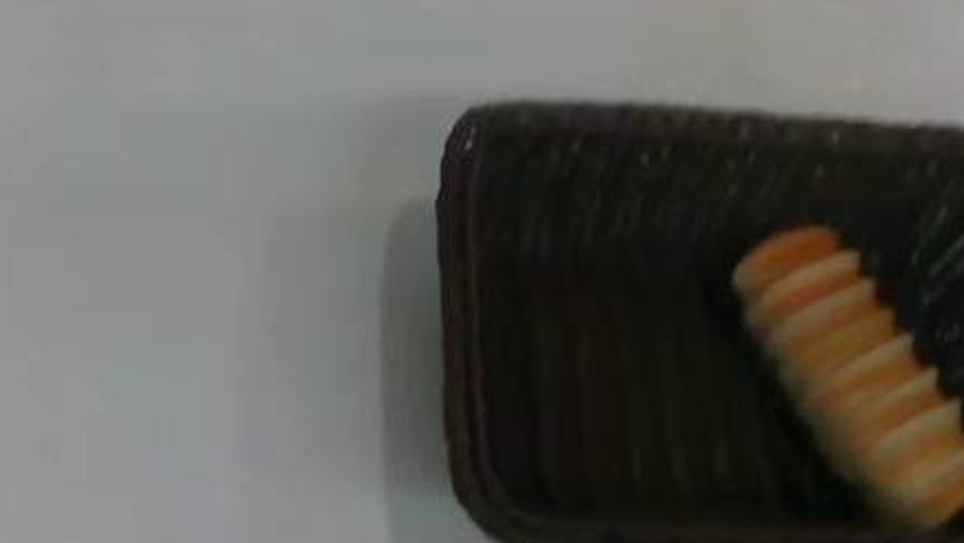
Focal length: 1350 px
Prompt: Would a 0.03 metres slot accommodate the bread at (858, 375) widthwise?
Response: nope

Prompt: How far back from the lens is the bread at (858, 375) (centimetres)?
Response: 60.1 centimetres

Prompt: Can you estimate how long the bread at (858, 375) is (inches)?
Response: 5.7 inches

